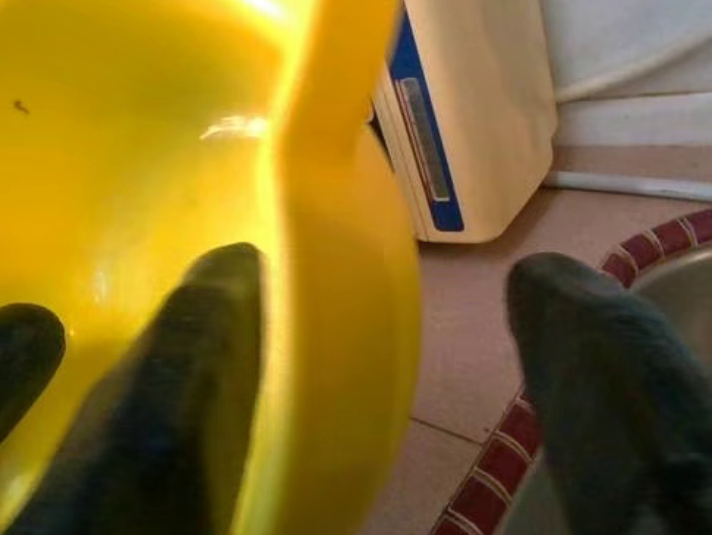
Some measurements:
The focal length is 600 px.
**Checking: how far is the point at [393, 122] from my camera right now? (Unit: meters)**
around 0.301 m

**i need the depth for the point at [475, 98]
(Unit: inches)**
around 11.4 in

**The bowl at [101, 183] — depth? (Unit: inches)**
around 5.2 in

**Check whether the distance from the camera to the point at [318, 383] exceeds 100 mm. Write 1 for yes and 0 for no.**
0

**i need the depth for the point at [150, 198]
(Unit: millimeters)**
around 133 mm

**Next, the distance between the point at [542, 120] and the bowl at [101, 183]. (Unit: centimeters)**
around 28.7 cm

